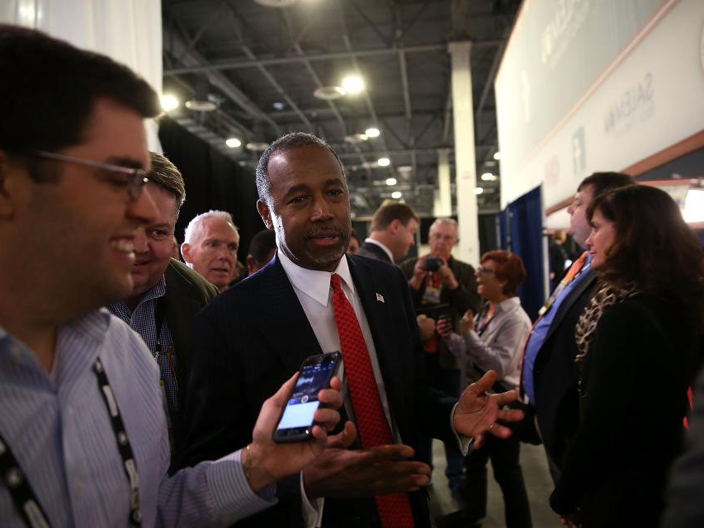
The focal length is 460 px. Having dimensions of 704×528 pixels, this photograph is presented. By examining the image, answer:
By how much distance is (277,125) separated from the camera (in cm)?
1452

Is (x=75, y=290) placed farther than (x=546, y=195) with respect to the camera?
No

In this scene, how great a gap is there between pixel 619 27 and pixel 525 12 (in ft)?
8.84

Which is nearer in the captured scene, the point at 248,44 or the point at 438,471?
the point at 438,471

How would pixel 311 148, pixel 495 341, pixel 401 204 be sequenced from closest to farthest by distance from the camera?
pixel 311 148 < pixel 495 341 < pixel 401 204

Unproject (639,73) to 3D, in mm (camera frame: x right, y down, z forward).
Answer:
(1951, -1297, 3108)

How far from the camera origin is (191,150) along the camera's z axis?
16.8 feet

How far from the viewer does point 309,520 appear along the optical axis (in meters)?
1.11

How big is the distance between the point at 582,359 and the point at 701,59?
72.5 inches

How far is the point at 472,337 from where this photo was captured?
293 cm

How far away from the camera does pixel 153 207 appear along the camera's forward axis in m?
0.88

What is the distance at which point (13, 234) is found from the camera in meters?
0.69

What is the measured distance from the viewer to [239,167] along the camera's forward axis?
21.8 feet

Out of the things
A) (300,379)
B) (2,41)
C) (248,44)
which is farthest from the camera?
(248,44)

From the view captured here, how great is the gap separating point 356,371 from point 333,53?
844cm

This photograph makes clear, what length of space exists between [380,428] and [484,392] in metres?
0.35

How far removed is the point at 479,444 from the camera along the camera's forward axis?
1416mm

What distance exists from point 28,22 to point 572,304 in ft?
7.81

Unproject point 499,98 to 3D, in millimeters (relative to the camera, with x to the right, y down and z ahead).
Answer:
(2645, -2961, 8193)

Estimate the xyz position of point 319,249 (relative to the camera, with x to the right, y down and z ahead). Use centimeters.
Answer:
(-10, -5, 147)

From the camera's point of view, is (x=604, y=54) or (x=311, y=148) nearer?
(x=311, y=148)

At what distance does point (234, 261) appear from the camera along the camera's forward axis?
2.91 m

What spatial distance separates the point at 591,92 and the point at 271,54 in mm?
7184
